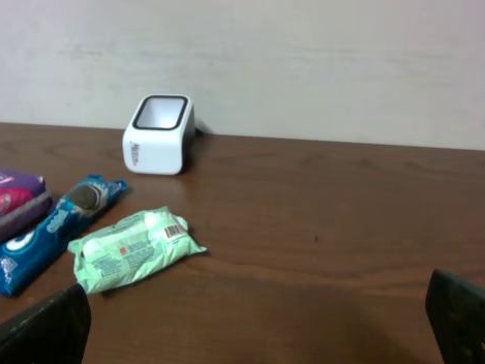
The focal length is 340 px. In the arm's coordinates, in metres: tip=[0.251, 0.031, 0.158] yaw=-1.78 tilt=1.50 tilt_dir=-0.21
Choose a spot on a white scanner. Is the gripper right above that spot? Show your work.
White scanner: at (159, 133)
Going straight down, the gripper lands: below the picture
Error right in the picture ~ -0.130 m
Error up in the picture ~ 0.379 m
Picture right, in the arm's axes = (cos(yaw), sin(yaw)) = (cos(-1.78), sin(-1.78)) = (-0.208, -0.978)
Picture up, in the arm's axes = (-sin(yaw), cos(yaw)) = (0.978, -0.208)
Move = error right * picture right + error up * picture up = -0.130 * (-0.208, -0.978) + 0.379 * (0.978, -0.208) = (0.398, 0.048) m
New position = tip + move = (0.251, 0.031) + (0.398, 0.048) = (0.649, 0.079) m
Length of the move = sqrt(0.398**2 + 0.048**2) = 0.401 m
Lined up (within 0.02 m)? 0.401 >= 0.02, so no
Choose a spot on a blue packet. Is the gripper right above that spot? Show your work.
Blue packet: at (7, 267)
Going straight down, the gripper lands: below the picture
Error right in the picture ~ -0.221 m
Error up in the picture ~ 0.161 m
Picture right, in the arm's axes = (cos(yaw), sin(yaw)) = (cos(-1.78), sin(-1.78)) = (-0.208, -0.978)
Picture up, in the arm's axes = (-sin(yaw), cos(yaw)) = (0.978, -0.208)
Move = error right * picture right + error up * picture up = -0.221 * (-0.208, -0.978) + 0.161 * (0.978, -0.208) = (0.203, 0.183) m
New position = tip + move = (0.251, 0.031) + (0.203, 0.183) = (0.454, 0.214) m
Length of the move = sqrt(0.203**2 + 0.183**2) = 0.273 m
Lined up (within 0.02 m)? 0.273 >= 0.02, so no
